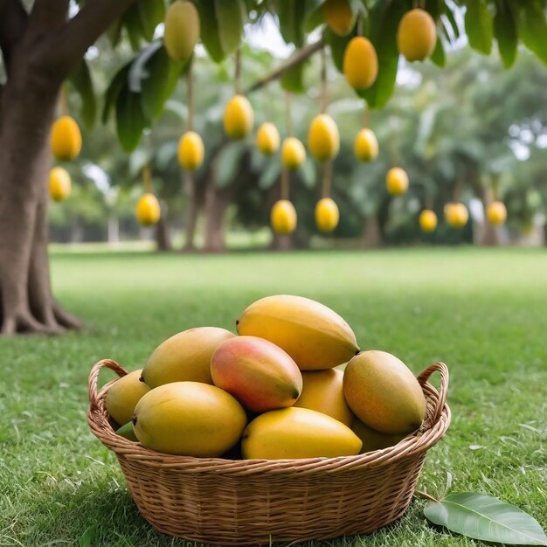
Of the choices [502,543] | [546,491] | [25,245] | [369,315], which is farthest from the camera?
[369,315]

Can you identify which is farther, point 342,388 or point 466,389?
point 466,389

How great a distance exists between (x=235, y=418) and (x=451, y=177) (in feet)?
65.4

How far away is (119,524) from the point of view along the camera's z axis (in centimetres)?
175

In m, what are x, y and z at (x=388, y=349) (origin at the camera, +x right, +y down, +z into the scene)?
(0.69, 0.46, 4.11)

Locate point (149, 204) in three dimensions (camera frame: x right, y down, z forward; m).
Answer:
(-1.03, -0.58, 5.70)

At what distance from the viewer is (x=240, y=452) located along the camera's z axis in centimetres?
175

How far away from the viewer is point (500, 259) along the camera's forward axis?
14.1 metres

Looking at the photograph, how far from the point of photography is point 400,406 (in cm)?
174

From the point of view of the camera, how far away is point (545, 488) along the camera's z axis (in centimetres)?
191

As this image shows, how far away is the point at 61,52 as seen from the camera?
13.6ft

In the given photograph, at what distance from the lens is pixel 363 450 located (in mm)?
1792

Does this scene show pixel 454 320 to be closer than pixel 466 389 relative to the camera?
No

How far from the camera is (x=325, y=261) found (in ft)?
46.3

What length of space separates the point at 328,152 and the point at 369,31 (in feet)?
2.62

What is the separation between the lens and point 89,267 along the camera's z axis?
1364 cm

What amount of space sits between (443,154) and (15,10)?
676 inches

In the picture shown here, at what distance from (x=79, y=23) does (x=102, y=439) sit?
3.08m

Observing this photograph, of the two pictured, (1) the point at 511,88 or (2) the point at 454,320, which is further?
(1) the point at 511,88

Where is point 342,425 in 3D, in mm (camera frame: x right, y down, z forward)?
(172, 377, 1687)

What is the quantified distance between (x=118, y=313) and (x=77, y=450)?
3762 millimetres

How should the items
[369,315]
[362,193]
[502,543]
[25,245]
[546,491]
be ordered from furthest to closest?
[362,193]
[369,315]
[25,245]
[546,491]
[502,543]

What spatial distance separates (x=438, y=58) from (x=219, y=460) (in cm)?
369
